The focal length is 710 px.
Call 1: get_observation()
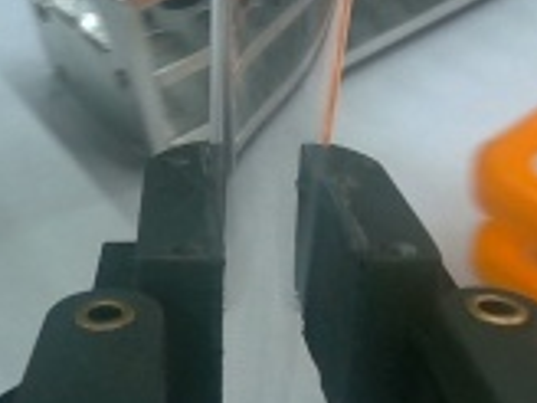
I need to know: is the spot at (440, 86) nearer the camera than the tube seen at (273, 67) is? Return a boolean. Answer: false
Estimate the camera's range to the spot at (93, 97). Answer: Depth: 0.278 m.
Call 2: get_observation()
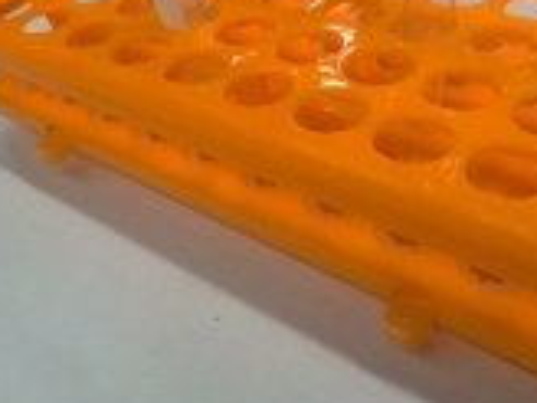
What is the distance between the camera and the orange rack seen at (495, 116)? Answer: It's roughly 0.167 m from the lens.
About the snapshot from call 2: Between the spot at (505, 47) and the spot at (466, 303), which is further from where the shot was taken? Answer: The spot at (505, 47) sits farther back.
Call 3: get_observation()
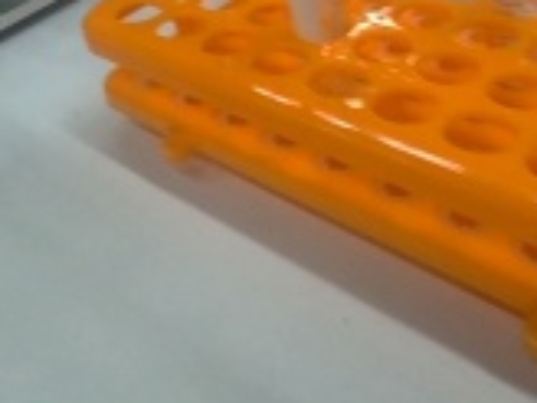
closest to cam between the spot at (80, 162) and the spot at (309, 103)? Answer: The nearer one is the spot at (309, 103).
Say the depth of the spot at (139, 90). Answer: Around 0.262 m.
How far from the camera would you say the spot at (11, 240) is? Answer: Estimated at 0.246 m.
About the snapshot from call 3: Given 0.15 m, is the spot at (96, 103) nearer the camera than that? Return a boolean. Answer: false
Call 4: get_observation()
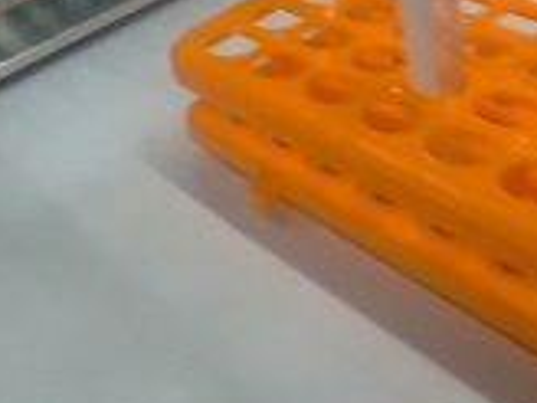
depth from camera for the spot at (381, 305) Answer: About 0.221 m from the camera.
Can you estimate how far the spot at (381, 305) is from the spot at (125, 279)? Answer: I get 0.083 m.
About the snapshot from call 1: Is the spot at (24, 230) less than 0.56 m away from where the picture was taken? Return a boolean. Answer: true
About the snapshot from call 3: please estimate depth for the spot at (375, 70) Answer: Around 0.215 m.
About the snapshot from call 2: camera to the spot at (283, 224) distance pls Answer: 0.189 m, roughly.
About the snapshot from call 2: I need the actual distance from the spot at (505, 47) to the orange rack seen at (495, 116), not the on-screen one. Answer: 0.036 m
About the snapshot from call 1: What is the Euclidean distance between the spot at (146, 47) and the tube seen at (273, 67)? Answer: Looks like 0.168 m.
